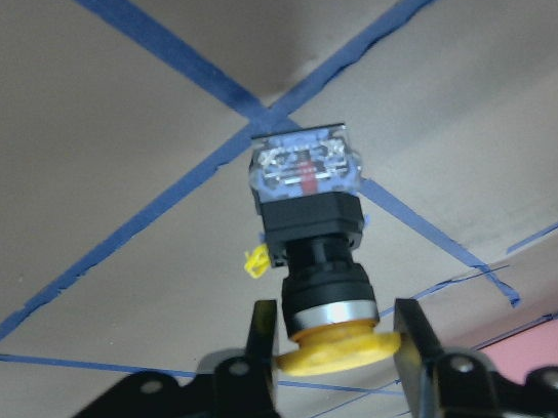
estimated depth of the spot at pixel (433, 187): 10 inches
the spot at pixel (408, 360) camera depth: 5 inches
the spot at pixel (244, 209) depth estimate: 9 inches
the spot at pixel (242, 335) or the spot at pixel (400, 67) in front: the spot at pixel (400, 67)
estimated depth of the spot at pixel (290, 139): 6 inches
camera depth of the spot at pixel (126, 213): 9 inches
